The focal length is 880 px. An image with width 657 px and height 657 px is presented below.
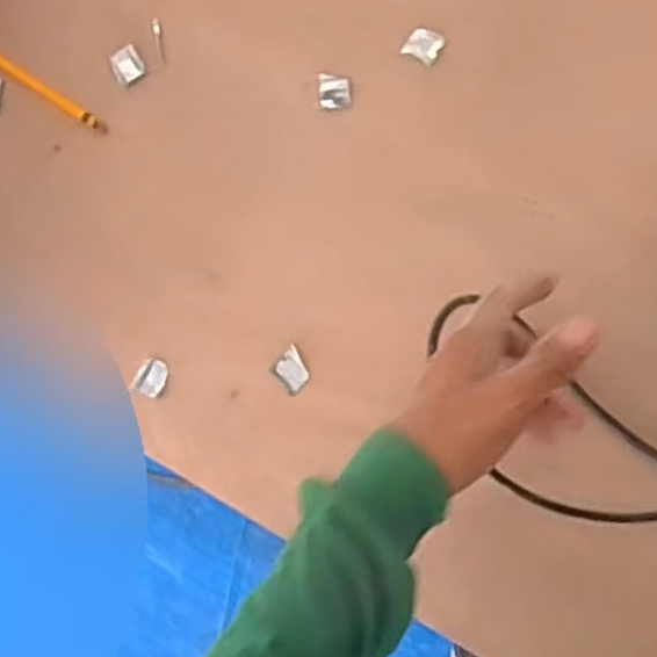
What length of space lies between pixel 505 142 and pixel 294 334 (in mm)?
196

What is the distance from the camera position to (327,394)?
0.618 meters

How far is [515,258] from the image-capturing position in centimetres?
59.6

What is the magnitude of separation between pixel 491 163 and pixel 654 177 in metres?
0.105

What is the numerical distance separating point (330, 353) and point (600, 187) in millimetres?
213

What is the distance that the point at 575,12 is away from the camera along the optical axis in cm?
59.2

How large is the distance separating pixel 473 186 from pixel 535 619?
298 millimetres

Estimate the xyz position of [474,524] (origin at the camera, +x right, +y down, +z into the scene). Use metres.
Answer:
(0.097, 0.130, 0.586)

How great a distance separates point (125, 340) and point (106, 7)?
238 mm

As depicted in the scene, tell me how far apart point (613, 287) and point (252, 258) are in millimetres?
246

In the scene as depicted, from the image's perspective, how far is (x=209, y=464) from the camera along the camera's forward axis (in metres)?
0.632

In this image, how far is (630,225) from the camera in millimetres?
579

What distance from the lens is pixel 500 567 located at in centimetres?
59.1

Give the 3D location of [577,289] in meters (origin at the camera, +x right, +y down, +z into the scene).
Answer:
(0.165, -0.026, 0.585)

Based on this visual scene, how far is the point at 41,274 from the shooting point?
63.9 cm

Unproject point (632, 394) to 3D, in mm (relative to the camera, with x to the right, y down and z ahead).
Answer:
(203, 44, 589)

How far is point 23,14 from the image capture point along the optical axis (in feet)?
2.081

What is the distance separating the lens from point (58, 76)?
2.069ft
